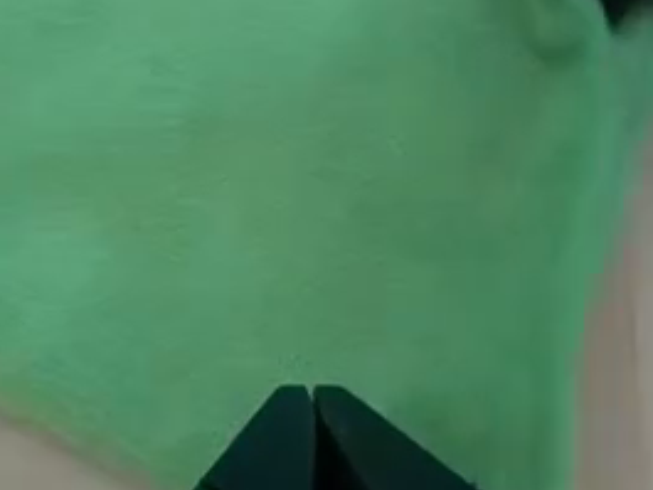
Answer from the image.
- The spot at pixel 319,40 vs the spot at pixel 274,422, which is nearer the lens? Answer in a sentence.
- The nearer to the camera, of the spot at pixel 319,40 and the spot at pixel 274,422, is the spot at pixel 274,422.
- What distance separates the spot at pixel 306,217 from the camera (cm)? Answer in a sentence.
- In camera coordinates, the spot at pixel 306,217 has a depth of 14.3cm.
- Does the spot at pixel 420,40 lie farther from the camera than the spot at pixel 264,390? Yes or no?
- yes
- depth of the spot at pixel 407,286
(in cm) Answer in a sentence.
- The spot at pixel 407,286 is at a depth of 14.1cm.
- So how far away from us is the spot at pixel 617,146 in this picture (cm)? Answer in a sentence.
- The spot at pixel 617,146 appears at a camera distance of 16.0cm.
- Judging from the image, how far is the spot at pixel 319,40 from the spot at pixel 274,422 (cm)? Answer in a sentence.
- From the spot at pixel 319,40 to the spot at pixel 274,422 it is 9.0cm.
